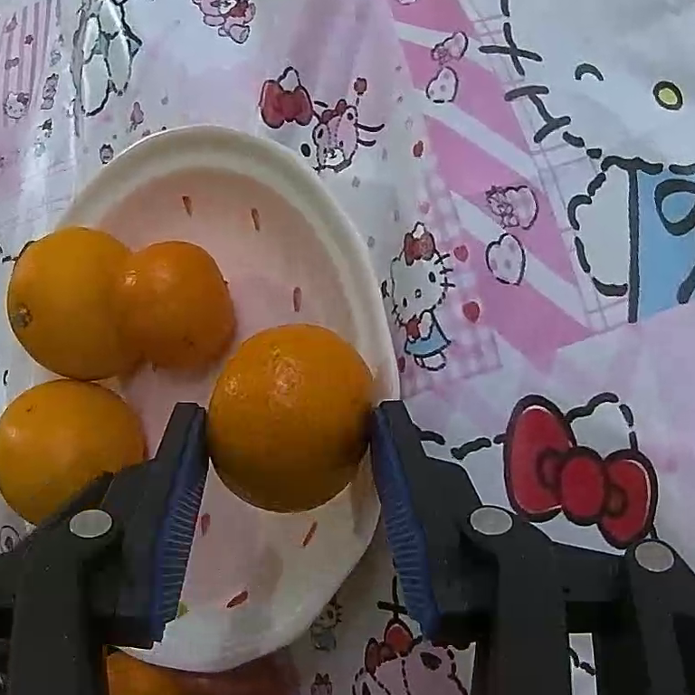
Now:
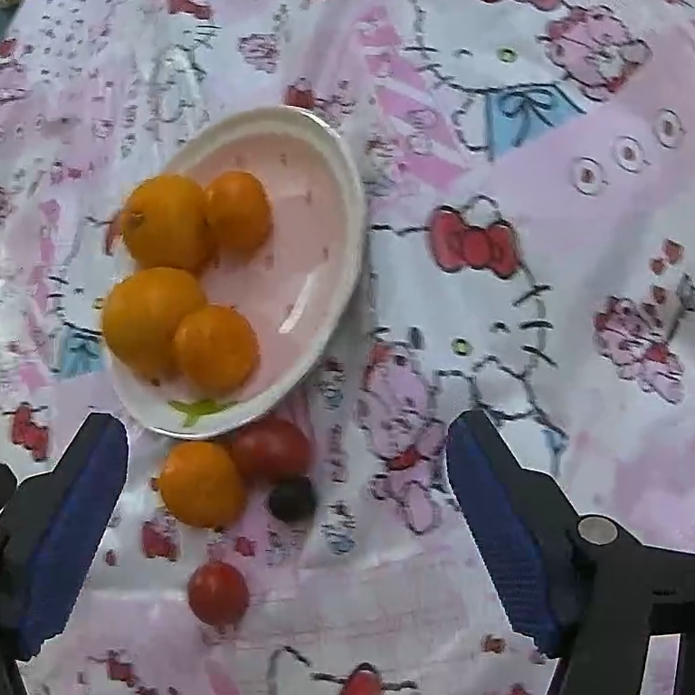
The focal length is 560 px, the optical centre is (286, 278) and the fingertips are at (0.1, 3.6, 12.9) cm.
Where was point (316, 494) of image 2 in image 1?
out of view
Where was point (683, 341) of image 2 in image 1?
out of view
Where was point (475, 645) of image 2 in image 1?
out of view
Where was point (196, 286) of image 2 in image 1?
[122, 403]
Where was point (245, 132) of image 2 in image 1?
[193, 163]
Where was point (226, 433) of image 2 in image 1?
[171, 669]
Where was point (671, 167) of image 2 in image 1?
out of view
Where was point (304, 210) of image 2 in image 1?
[286, 318]
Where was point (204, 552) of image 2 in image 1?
out of view
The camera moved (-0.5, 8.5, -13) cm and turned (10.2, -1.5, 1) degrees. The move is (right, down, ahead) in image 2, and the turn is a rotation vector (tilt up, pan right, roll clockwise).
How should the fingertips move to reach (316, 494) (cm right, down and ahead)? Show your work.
In image 1: out of view, so can't triangulate
Depth by eye ≈ 24.0 cm
Right of the camera ≈ 1.4 cm
Down from the camera ≈ 9.8 cm
Offset = (right, down, depth) - fingertips = (1.4, 9.8, 24.0) - (0.1, 3.6, 12.9) = (1.3, 6.2, 11.1) cm
Would the fingertips close on that exact spot? no
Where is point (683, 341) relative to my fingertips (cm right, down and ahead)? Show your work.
In image 1: out of view, so can't triangulate
Depth by eye ≈ 17.2 cm
Right of the camera ≈ 15.1 cm
Down from the camera ≈ 2.4 cm
Offset = (right, down, depth) - fingertips = (15.1, 2.4, 17.2) - (0.1, 3.6, 12.9) = (15.0, -1.2, 4.3) cm
Would the fingertips close on that exact spot? no
